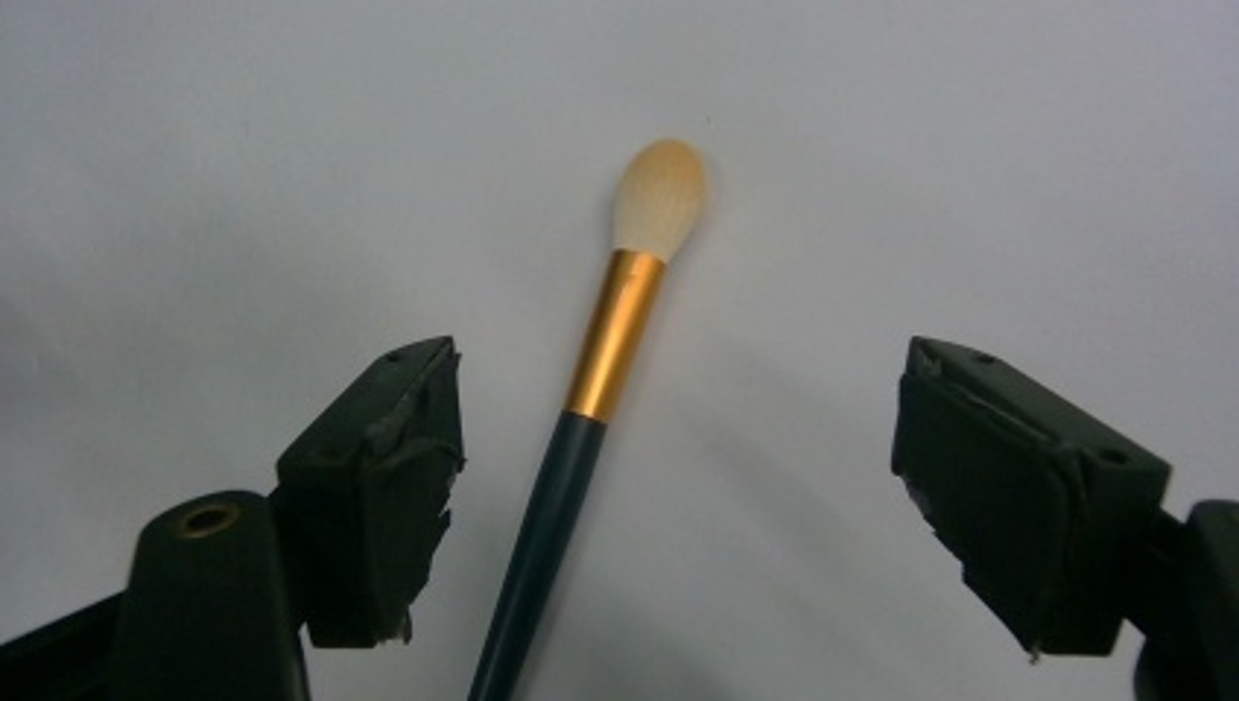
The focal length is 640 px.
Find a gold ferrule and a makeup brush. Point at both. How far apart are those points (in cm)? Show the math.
Gold ferrule: at (635, 270), depth ≈ 16.8 cm
Makeup brush: at (658, 197), depth ≈ 17.0 cm
Offset across the image ≈ 2.1 cm
Depth offset = 17.0 - 16.8 = 0.2 cm
Total distance = √(offset across the image² + depth offset²) = √(2.1² + 0.2²) = 2.1 cm
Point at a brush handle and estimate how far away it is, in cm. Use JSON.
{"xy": [565, 474], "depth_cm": 15.4}
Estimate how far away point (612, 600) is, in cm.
15.5
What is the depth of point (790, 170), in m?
0.183
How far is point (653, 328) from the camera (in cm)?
17.3
